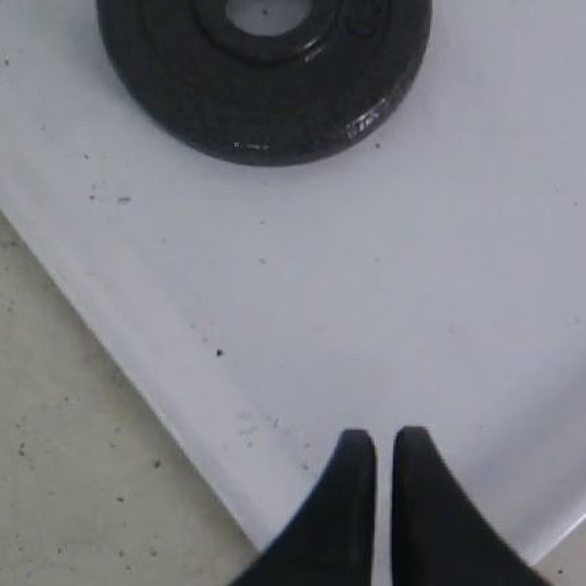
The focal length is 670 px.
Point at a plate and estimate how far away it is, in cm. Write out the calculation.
Pixel: (265, 75)
Opposite edges: (122, 82), (413, 82)
Apparent size = 413 - 122 = 291 px
Real size: about 8.0 cm
Distance from the camera = focal length * real size / apparent size = 670 * 8.0 / 291 = 18.4 cm
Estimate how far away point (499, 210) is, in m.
0.20
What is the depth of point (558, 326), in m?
0.19
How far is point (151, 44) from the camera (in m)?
0.18
